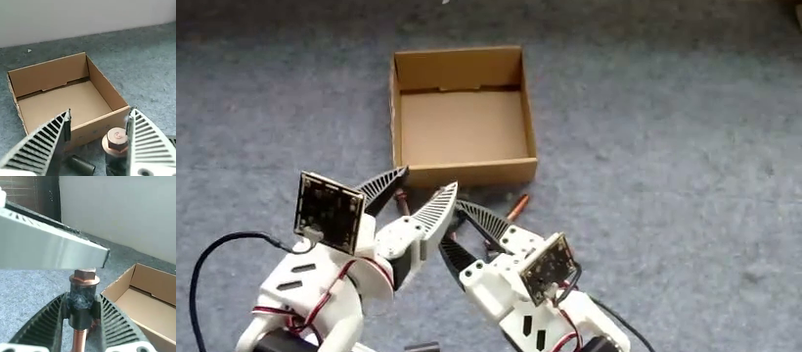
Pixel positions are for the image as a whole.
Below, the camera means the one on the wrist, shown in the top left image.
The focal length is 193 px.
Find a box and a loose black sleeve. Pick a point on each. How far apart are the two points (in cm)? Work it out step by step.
Box: at (111, 117), depth ~ 27.8 cm
Loose black sleeve: at (82, 165), depth ~ 25.8 cm
Difference across the image ~ 7.3 cm
Depth difference = 27.8 - 25.8 = 2.0 cm
Straight-line distance = sqrt(difference across the image**2 + depth difference**2) = sqrt(7.3**2 + 2.0**2) = 7.6 cm
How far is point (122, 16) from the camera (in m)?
0.538
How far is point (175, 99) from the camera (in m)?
0.370
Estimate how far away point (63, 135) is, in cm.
11.4
